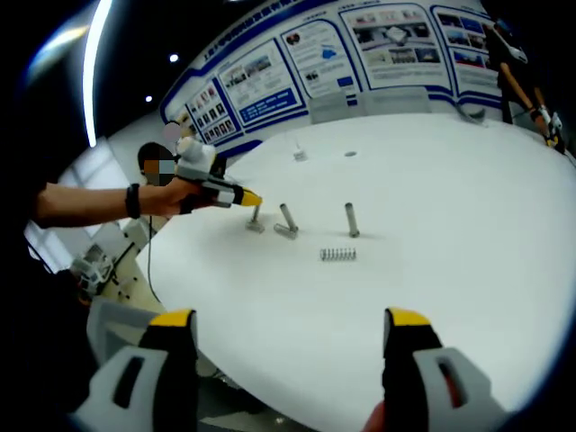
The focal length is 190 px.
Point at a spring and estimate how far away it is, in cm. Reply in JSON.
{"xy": [335, 254], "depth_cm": 26.6}
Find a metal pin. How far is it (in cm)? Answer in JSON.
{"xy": [355, 233], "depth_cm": 28.0}
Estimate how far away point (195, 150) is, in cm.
27.6
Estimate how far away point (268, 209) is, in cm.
44.7
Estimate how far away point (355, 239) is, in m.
0.278
